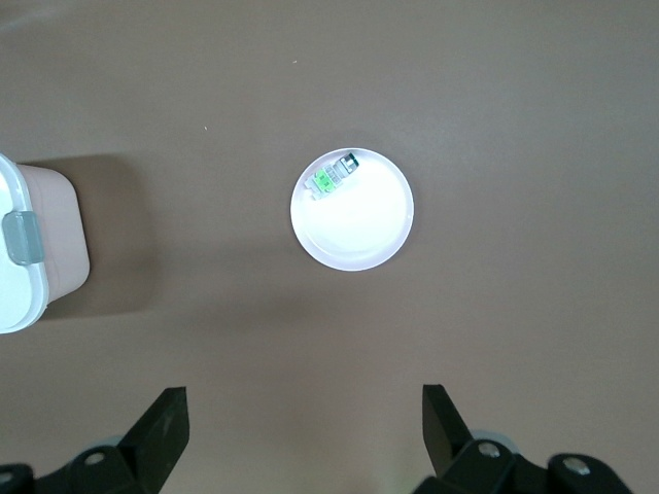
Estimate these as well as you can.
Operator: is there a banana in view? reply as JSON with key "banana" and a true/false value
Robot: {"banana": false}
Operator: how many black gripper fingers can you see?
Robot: two
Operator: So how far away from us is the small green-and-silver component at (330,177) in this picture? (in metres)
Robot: Close to 0.581 m.
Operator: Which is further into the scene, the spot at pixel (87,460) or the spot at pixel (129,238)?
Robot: The spot at pixel (129,238), it's more distant.
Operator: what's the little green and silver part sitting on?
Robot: a round white plate
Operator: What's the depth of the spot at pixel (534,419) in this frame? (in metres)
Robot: Depth: 0.656 m.
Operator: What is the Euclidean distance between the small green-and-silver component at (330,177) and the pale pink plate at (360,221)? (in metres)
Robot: Straight line: 0.085 m.
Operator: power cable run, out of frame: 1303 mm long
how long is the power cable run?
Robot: The power cable run is 1303 mm long.
